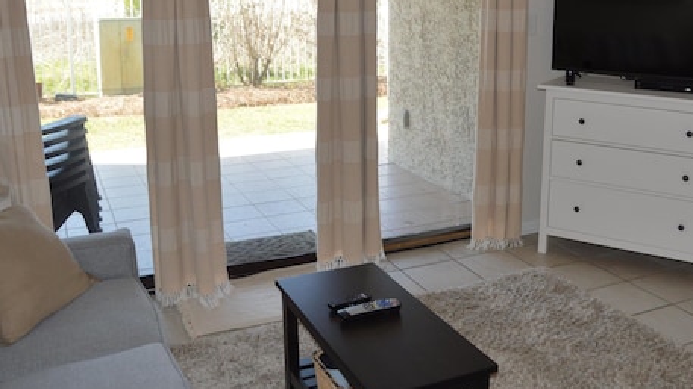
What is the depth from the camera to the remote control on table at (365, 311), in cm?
242.8
